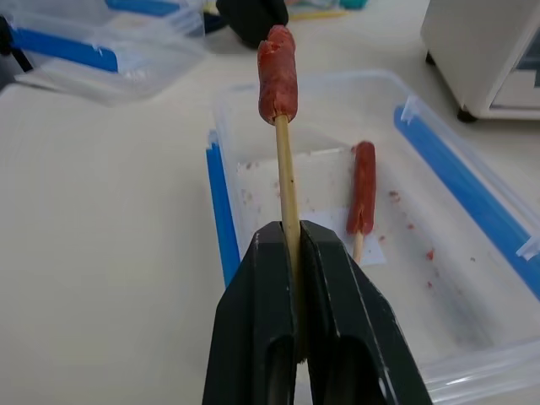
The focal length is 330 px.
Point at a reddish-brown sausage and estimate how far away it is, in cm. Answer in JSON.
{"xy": [278, 97], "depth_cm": 12.5}
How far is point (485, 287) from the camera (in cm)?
19.3
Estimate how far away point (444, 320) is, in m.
0.181
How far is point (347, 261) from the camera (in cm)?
7.2
